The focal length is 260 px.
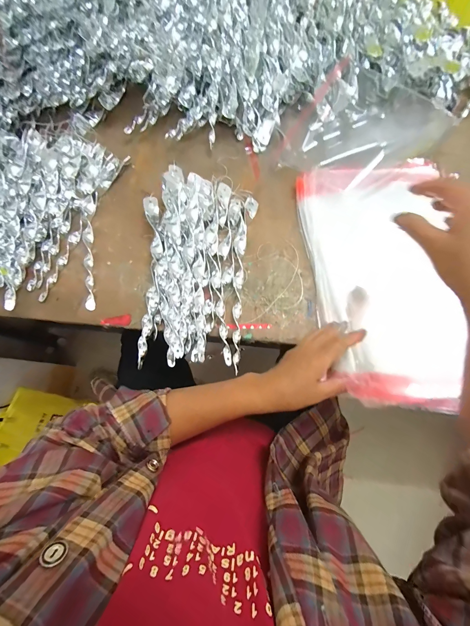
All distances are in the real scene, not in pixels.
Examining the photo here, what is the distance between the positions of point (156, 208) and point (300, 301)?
0.30 metres

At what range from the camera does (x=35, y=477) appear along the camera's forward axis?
0.22 m

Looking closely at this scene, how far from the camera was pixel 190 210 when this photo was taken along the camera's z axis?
430 millimetres

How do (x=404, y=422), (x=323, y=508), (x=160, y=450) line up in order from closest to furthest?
(x=323, y=508)
(x=160, y=450)
(x=404, y=422)

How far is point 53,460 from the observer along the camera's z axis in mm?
232

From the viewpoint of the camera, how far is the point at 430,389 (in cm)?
35.1

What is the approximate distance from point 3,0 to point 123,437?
73.4 cm

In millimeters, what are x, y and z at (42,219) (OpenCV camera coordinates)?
(-323, -157, 437)

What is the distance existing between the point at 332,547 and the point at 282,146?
0.58 metres

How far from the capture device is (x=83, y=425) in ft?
0.89

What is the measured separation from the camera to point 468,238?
24.3 centimetres

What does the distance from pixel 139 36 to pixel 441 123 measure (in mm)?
593

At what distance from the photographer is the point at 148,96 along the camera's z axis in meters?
0.50

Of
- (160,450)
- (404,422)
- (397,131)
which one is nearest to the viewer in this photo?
(160,450)

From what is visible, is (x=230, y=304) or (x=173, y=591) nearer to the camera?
(x=173, y=591)

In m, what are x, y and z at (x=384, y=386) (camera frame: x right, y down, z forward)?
(0.220, 0.108, 0.382)

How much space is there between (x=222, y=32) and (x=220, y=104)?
0.12 meters

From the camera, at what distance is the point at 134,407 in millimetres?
291

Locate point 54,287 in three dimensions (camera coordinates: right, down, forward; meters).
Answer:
(-0.302, -0.043, 0.436)

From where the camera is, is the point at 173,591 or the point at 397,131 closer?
the point at 173,591

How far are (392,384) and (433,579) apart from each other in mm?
217

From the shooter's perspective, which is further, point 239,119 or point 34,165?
point 239,119

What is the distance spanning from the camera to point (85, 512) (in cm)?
19.7
